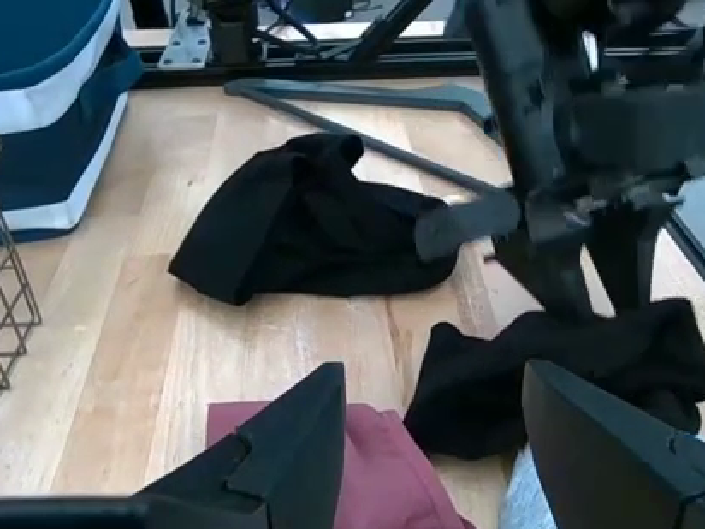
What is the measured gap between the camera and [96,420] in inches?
12.49

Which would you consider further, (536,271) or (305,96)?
(305,96)

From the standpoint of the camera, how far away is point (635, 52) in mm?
641

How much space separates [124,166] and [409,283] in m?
0.296

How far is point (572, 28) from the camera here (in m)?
0.260

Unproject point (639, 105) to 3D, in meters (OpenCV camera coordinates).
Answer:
(0.123, -0.068, 0.233)

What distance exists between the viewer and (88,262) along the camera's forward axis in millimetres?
417

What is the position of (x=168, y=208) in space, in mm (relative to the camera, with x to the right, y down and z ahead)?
(-150, -46, 464)

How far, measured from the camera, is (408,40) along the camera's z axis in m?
0.665

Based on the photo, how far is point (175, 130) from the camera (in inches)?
21.95

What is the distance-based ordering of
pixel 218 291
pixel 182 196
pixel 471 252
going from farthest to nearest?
pixel 182 196 → pixel 471 252 → pixel 218 291

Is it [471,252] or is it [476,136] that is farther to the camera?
[476,136]

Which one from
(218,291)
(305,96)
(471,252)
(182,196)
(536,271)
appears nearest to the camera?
(536,271)

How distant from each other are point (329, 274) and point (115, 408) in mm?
155

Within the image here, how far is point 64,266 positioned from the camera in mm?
414

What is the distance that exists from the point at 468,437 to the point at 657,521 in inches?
9.05

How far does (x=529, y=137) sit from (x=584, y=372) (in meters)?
0.116

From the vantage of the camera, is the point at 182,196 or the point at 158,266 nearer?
the point at 158,266

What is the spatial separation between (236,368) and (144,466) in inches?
2.94

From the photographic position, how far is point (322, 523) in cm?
8.4

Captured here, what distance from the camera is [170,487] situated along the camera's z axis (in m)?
0.061

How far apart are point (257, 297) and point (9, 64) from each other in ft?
1.306

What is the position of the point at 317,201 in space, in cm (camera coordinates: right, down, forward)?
(-2.3, -4.2, 37.3)
